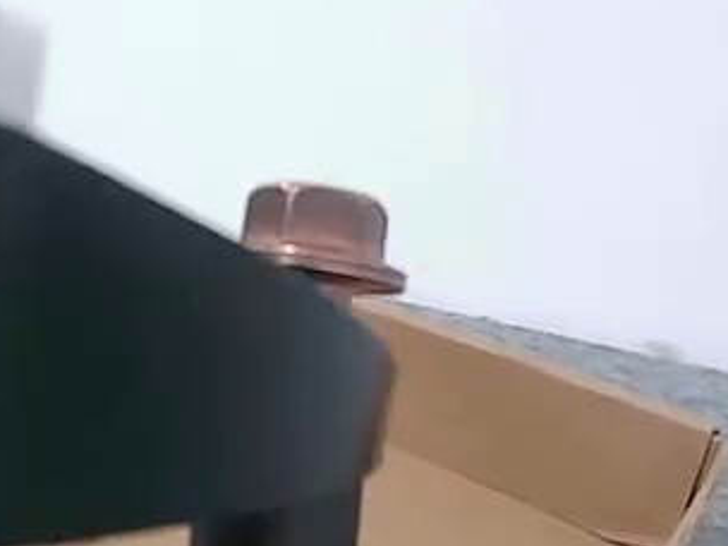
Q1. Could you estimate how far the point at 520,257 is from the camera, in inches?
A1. 18.4 in

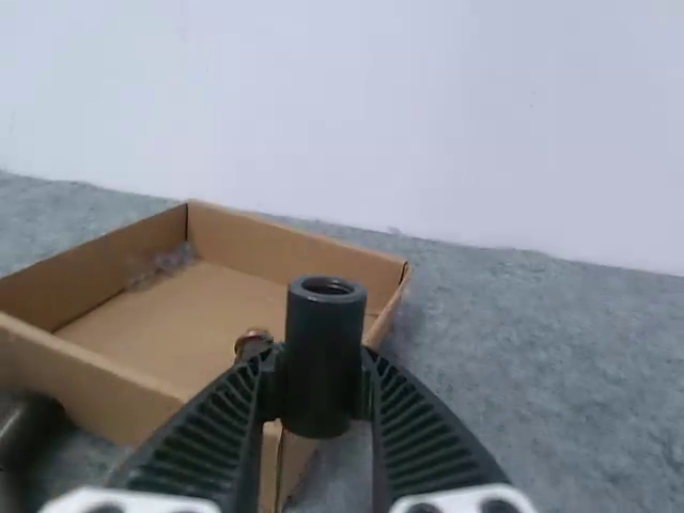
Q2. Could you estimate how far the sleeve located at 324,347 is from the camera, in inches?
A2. 4.5 in

